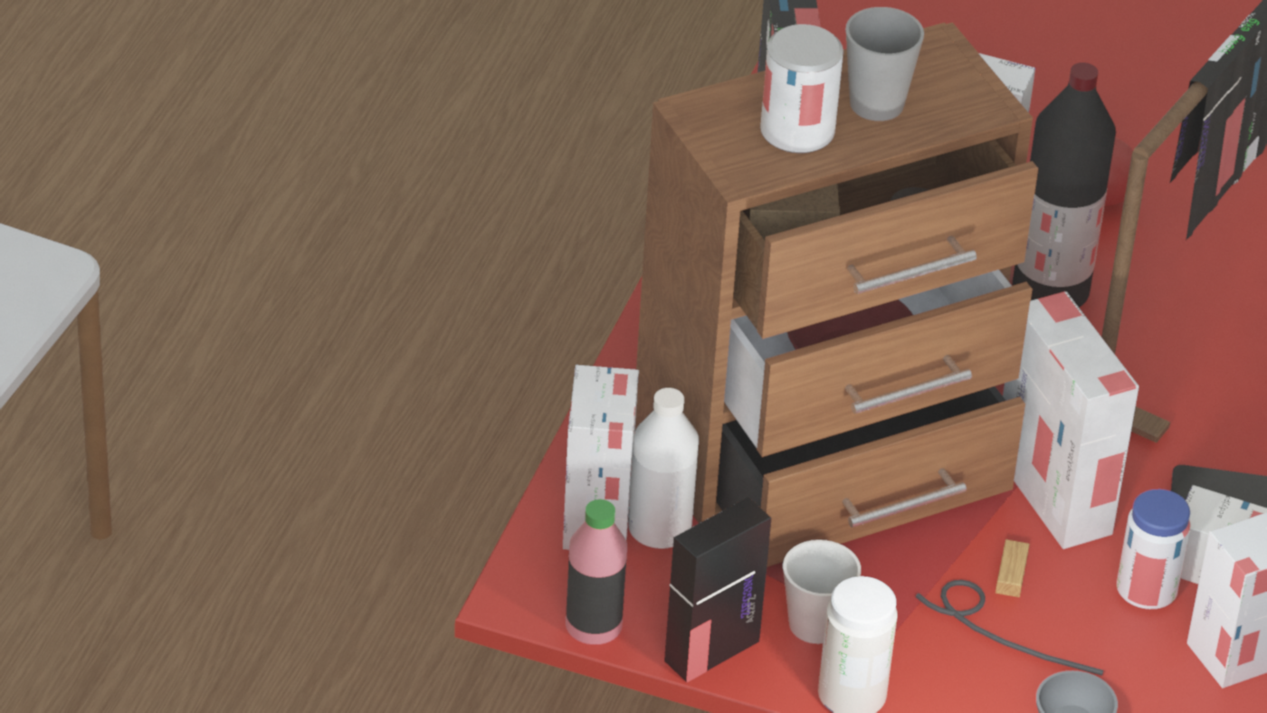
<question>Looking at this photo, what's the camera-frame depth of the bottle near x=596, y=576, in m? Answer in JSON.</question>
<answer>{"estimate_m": 4.10}</answer>
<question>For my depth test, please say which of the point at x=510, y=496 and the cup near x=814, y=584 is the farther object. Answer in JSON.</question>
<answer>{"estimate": "point at x=510, y=496"}</answer>
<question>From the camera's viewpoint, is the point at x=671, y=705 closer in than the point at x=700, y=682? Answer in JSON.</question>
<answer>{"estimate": false}</answer>
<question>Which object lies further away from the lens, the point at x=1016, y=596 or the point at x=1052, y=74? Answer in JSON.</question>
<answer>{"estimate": "point at x=1052, y=74"}</answer>
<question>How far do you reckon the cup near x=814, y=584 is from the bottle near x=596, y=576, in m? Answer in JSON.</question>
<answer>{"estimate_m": 0.25}</answer>
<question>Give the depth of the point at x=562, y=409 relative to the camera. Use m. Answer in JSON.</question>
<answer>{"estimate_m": 5.53}</answer>
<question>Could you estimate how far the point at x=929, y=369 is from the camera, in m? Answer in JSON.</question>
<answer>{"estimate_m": 4.17}</answer>
